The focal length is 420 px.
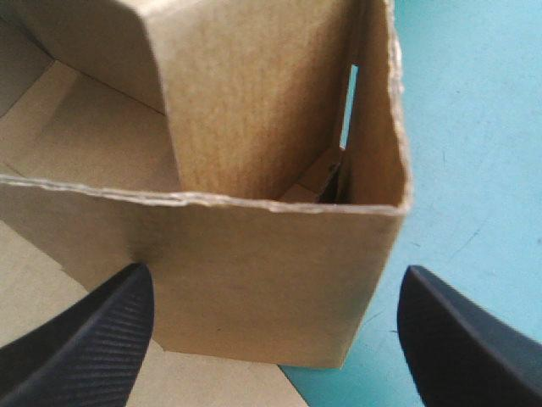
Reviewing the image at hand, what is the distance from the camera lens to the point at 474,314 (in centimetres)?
9.1

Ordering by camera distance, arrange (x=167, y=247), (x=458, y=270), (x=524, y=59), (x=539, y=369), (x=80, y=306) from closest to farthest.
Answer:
(x=539, y=369) → (x=80, y=306) → (x=167, y=247) → (x=458, y=270) → (x=524, y=59)

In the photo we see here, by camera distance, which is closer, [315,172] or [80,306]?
[80,306]

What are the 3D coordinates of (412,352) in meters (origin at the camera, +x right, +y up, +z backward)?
(0.037, -0.044, -0.111)

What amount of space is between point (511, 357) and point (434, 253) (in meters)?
0.204

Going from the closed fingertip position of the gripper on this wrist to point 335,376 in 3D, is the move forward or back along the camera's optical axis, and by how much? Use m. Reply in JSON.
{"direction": "forward", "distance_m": 0.125}

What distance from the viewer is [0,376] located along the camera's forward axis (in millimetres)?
67

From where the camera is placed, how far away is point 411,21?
1.116 ft

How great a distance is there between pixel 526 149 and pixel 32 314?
350 mm

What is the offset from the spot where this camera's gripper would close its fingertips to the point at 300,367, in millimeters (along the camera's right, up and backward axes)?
(17, -77, -129)

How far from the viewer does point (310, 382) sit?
24.8 cm

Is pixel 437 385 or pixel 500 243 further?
pixel 500 243

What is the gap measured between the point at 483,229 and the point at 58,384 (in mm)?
264

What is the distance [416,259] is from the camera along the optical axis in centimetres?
26.9

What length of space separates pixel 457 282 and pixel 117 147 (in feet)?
0.847

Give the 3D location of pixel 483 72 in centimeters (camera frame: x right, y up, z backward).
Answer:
(15.9, 8.3, -31.5)

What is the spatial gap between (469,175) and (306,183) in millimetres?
111

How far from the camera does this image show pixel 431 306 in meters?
0.100

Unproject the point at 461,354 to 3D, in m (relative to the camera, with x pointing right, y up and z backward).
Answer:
(0.039, -0.035, -0.086)

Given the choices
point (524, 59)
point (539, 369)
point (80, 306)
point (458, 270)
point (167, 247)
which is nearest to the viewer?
point (539, 369)

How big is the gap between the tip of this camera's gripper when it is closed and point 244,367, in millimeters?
154

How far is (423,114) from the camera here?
307 mm

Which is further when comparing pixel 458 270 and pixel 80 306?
pixel 458 270

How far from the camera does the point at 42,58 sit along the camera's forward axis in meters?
0.366

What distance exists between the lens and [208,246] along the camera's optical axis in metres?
0.113

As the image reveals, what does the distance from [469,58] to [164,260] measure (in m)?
0.292

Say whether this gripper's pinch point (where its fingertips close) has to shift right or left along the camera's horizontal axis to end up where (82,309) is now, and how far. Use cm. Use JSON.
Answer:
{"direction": "left", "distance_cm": 4.2}
